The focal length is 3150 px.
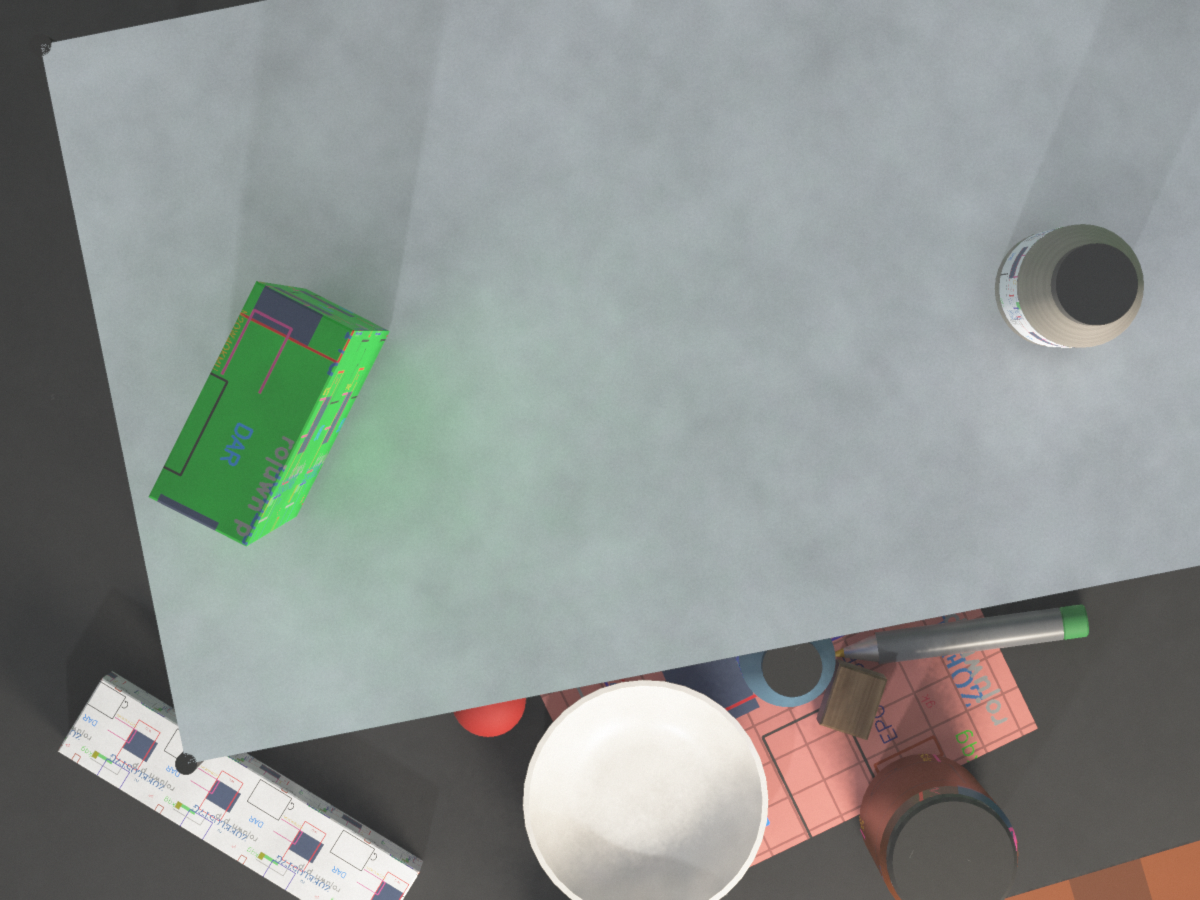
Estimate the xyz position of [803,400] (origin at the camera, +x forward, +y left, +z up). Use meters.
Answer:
(1.260, -0.081, 0.020)

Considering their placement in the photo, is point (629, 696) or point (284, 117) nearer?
point (284, 117)

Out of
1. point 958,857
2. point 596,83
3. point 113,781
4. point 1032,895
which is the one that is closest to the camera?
point 596,83

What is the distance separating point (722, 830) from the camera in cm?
168.8

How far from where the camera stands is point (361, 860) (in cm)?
166.3

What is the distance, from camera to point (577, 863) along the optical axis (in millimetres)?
1684

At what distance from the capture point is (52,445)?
1.690 metres

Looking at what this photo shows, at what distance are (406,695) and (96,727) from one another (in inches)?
17.36

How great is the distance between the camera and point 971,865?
1551 mm

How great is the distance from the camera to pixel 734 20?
125.4 centimetres

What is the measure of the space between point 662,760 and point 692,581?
0.445 meters

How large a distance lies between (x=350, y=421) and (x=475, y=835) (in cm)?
49.1

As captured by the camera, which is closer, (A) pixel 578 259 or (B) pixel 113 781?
(A) pixel 578 259

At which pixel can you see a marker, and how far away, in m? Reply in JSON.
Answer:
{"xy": [971, 635], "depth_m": 1.676}

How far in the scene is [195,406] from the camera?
1.079 m

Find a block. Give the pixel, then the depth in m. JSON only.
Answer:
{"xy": [851, 699], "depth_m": 1.667}

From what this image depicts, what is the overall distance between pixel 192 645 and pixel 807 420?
26.3cm

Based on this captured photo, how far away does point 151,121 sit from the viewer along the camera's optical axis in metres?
1.256

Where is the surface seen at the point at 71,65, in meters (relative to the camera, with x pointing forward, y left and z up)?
(1.255, 0.211, 0.153)
